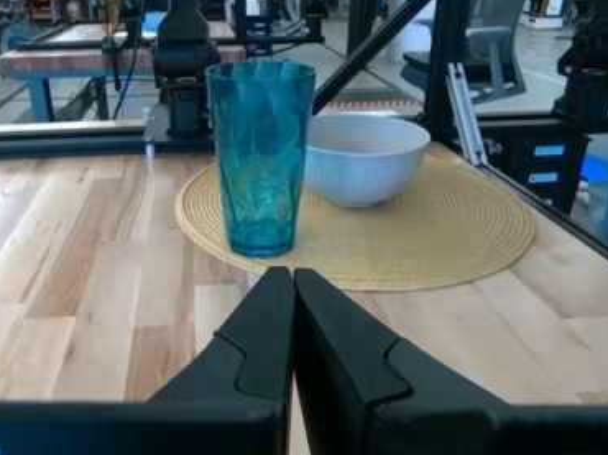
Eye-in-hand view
Q: How far away from the viewer does the cup at x=258, y=92 sit?
A: 40.8 cm
Q: Longest side of the cup at x=258, y=92 — how long?
A: 17.1 cm
Q: How wide is the cup at x=258, y=92, so I know how far to open the claw?
A: 7.4 cm
